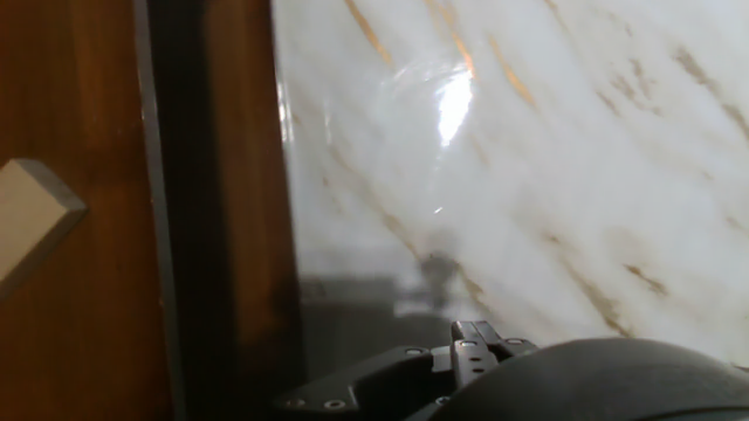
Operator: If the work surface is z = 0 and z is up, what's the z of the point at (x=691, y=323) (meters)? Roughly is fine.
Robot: ~0.00 m.
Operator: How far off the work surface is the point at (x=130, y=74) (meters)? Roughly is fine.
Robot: ~0.27 m.
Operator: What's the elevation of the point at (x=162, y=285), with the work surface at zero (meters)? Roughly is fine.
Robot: ~0.27 m.
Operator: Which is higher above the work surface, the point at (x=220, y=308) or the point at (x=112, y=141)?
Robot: The point at (x=112, y=141).
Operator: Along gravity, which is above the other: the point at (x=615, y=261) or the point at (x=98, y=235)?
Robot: The point at (x=98, y=235).
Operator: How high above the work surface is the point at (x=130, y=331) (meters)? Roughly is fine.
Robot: ~0.27 m.
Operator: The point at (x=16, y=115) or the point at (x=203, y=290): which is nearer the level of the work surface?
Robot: The point at (x=203, y=290).
